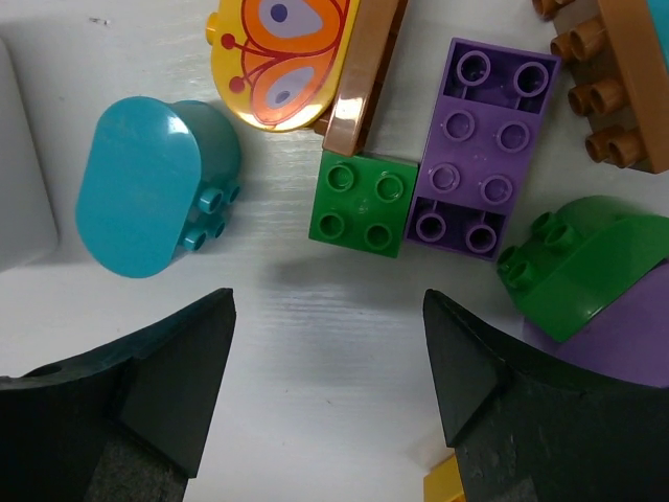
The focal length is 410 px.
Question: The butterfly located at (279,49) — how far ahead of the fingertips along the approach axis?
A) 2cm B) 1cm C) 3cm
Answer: C

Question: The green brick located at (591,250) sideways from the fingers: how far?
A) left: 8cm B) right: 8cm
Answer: B

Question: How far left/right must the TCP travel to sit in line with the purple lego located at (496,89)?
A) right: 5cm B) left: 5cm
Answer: A

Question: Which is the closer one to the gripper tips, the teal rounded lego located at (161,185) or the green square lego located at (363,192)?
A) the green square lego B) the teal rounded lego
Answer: A

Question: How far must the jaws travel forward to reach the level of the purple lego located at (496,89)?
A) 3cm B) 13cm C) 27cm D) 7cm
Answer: A

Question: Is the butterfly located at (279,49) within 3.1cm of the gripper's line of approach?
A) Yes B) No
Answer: B

